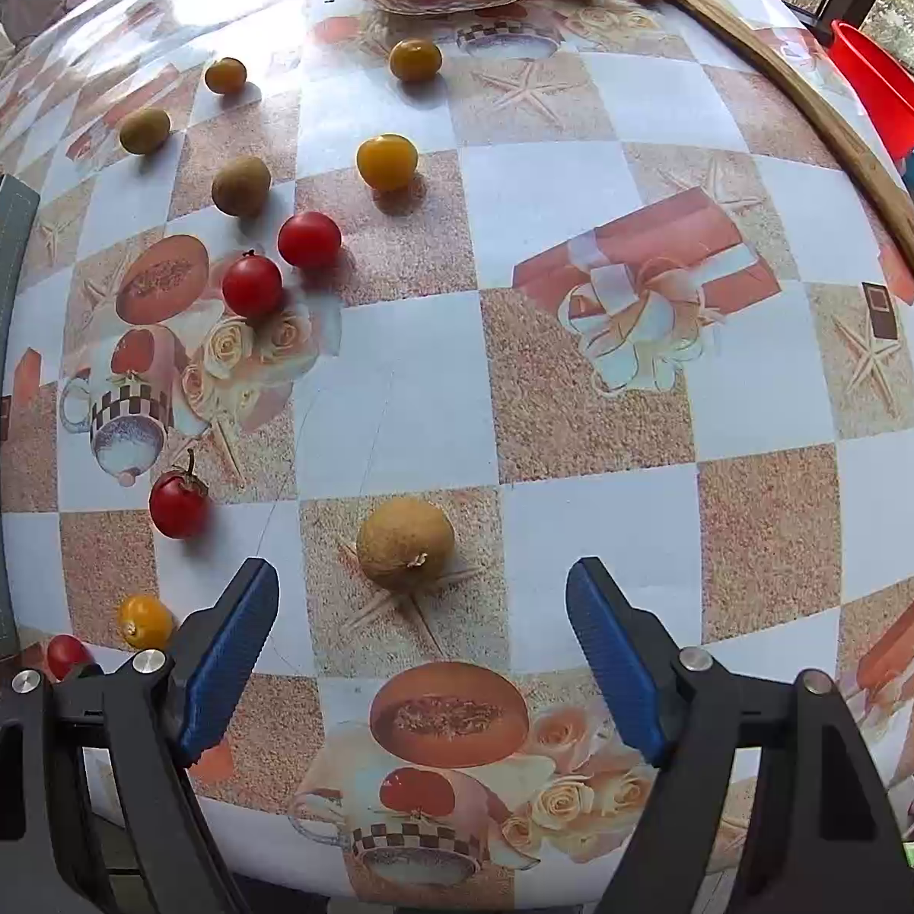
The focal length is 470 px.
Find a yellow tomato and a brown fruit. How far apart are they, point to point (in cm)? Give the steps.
Yellow tomato: pixel (387, 160), depth ≈ 14.0 cm
Brown fruit: pixel (404, 544), depth ≈ 12.1 cm
Offset across the image ≈ 12.5 cm
Depth offset = 14.0 − 12.1 = 1.9 cm
Total distance = √(offset across the image² + depth offset²) = √(12.5² + 1.9²) = 12.6 cm
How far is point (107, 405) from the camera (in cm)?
16.9
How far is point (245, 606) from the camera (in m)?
0.090
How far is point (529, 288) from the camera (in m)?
0.145
